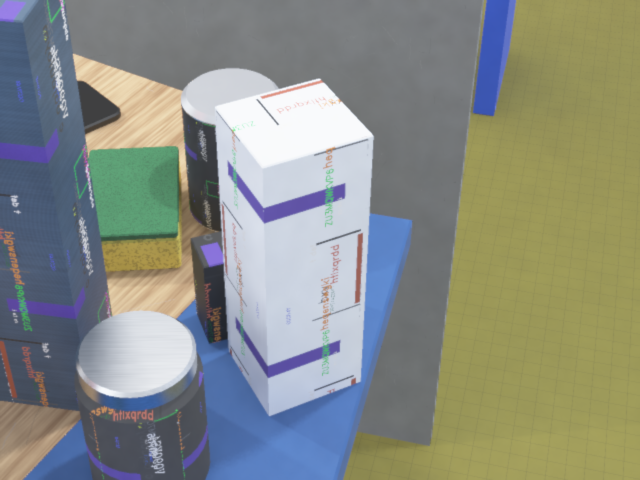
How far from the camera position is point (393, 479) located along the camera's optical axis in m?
1.517

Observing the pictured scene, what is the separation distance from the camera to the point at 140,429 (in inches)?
24.59

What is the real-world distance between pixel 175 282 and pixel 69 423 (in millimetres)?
147

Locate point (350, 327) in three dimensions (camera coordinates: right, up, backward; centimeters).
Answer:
(2.0, -5.6, -72.3)

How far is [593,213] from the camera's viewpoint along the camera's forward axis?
1.954m

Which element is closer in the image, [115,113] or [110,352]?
[110,352]

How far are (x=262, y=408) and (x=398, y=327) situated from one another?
2.292 feet

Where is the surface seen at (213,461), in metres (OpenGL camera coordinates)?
(-0.067, -0.140, -0.711)

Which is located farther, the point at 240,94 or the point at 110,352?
the point at 240,94

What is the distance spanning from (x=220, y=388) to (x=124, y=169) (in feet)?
0.706

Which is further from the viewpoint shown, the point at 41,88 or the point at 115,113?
the point at 115,113

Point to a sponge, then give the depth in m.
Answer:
(138, 206), 0.845 m

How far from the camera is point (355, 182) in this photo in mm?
646

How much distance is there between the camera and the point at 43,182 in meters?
0.615

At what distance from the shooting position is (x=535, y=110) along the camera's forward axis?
219.4 cm

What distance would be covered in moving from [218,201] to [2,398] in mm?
218

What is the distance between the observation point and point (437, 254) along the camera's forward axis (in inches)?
52.62

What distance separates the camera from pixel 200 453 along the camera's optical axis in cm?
67.2
